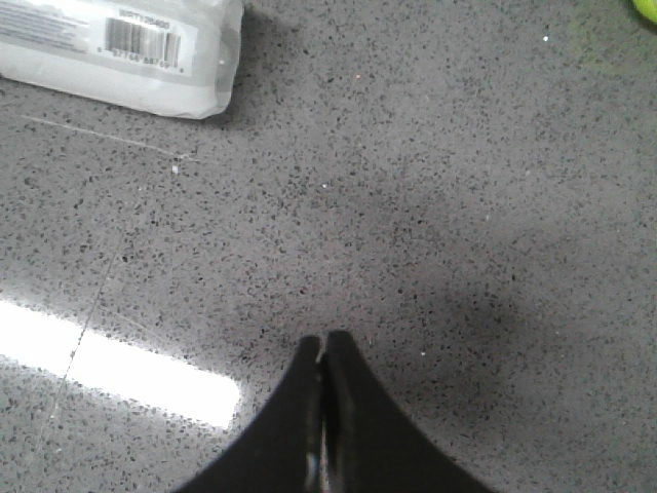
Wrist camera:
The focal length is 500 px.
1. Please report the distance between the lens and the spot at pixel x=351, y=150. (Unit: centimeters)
29.4 cm
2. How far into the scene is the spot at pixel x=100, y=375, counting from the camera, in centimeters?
26.4 cm
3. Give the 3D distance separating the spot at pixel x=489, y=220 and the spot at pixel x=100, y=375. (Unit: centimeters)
23.0 cm
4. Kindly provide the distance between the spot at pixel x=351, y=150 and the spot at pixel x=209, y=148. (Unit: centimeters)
8.1 cm
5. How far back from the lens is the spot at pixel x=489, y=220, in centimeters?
29.8 cm
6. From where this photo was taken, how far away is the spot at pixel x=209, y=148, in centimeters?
28.5 cm
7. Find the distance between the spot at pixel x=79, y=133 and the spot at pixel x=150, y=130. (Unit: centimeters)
3.7 cm
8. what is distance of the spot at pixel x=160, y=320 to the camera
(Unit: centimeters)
27.0 cm
